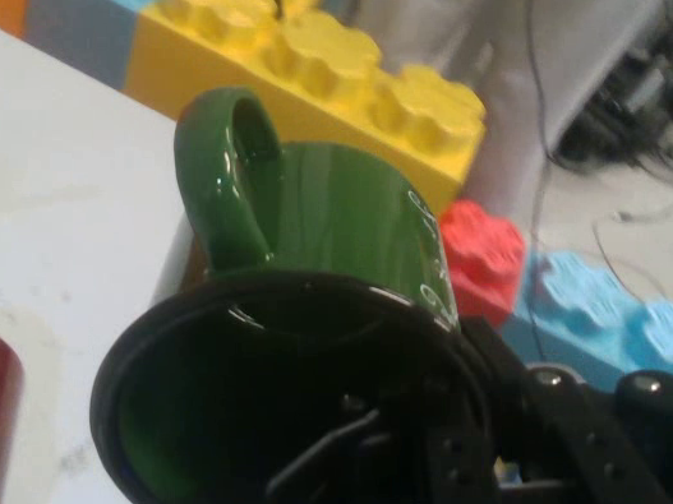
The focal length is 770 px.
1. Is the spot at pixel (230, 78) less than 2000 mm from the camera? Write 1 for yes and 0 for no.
1
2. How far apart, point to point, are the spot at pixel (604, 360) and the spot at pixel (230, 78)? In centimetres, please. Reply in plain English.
Measured point to point, the spot at pixel (604, 360) and the spot at pixel (230, 78) are 61.0 cm apart.
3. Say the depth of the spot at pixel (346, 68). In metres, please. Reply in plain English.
The z-distance from the camera to the spot at pixel (346, 68) is 0.932 m.
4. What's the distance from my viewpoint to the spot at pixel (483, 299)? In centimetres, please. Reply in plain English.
The range from the camera to the spot at pixel (483, 299) is 105.0 cm.
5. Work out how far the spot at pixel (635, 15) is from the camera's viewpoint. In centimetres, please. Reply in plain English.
The spot at pixel (635, 15) sits 102.0 cm from the camera.
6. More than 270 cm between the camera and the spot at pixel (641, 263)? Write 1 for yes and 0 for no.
0
